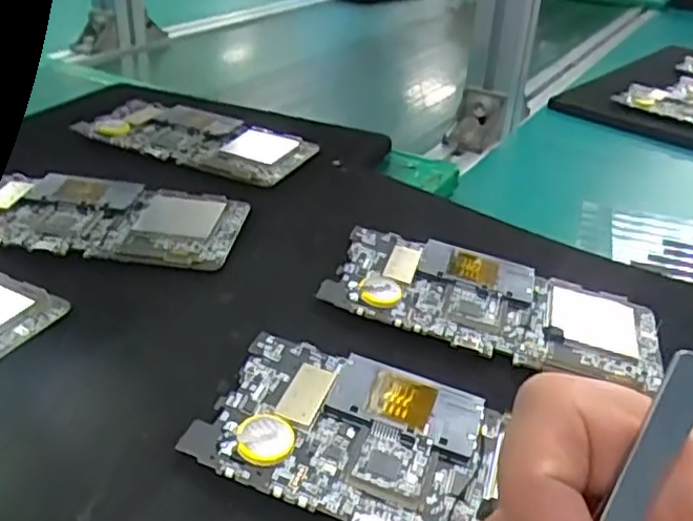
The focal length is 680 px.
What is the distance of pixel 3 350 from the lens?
0.265 meters

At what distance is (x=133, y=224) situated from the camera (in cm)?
34.9

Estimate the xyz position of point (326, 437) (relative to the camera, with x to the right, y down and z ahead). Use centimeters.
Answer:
(-0.7, 6.4, 24.5)

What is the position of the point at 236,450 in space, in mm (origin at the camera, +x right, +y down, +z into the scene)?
(-38, 65, 234)

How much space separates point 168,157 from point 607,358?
27.8cm

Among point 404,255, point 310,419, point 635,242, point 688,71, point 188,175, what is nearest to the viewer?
point 310,419

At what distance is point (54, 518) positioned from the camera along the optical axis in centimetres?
21.1

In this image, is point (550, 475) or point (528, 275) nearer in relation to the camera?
point (550, 475)

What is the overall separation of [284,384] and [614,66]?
0.665 meters

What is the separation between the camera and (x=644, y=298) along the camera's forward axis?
35.1cm

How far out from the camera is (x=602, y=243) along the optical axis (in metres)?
0.470

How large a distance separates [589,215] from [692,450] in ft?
1.182

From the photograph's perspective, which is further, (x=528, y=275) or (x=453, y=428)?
(x=528, y=275)

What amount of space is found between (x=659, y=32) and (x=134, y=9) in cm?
66.2

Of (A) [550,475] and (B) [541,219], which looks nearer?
(A) [550,475]

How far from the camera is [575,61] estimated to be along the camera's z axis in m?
0.821

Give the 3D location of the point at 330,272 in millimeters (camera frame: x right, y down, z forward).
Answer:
(-8, 6, 328)

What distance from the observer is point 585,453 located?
13.8cm

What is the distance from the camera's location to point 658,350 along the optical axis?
1.037 ft

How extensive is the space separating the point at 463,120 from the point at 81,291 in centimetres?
34.2

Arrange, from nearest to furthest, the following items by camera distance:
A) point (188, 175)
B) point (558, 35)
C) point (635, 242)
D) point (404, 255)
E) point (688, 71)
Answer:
1. point (404, 255)
2. point (188, 175)
3. point (635, 242)
4. point (688, 71)
5. point (558, 35)

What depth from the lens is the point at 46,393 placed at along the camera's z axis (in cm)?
25.0

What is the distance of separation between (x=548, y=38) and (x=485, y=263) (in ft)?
3.126
